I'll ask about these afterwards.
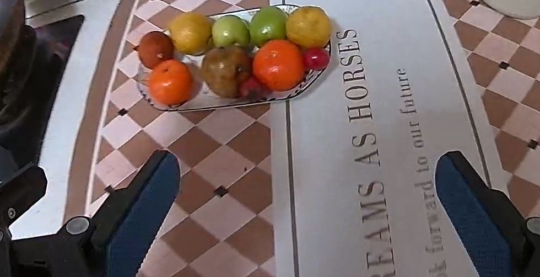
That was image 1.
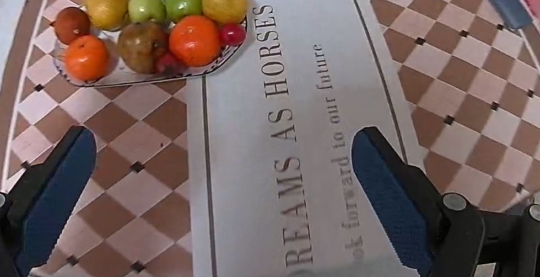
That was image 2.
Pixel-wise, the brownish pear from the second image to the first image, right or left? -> right
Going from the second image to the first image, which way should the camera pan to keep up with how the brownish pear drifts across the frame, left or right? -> right
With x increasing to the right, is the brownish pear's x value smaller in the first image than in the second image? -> no
